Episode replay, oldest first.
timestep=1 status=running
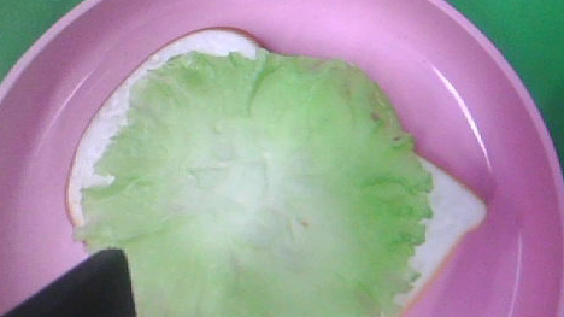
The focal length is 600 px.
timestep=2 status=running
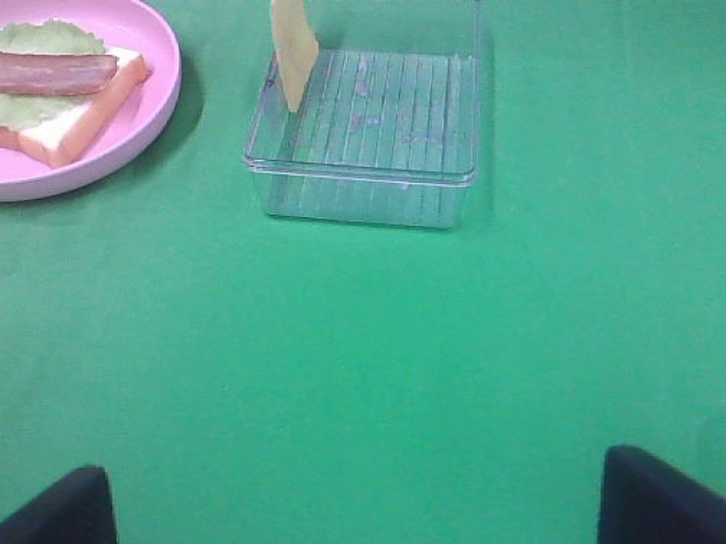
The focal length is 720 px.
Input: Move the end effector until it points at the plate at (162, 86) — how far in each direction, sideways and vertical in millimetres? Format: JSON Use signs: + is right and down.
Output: {"right_mm": -118, "down_mm": -44}
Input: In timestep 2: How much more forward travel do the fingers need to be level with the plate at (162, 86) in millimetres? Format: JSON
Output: {"result_mm": 422}
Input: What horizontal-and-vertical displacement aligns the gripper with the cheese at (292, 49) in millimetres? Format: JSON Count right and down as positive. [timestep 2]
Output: {"right_mm": -28, "down_mm": -68}
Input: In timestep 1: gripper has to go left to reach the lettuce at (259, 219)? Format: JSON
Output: {"result": true}
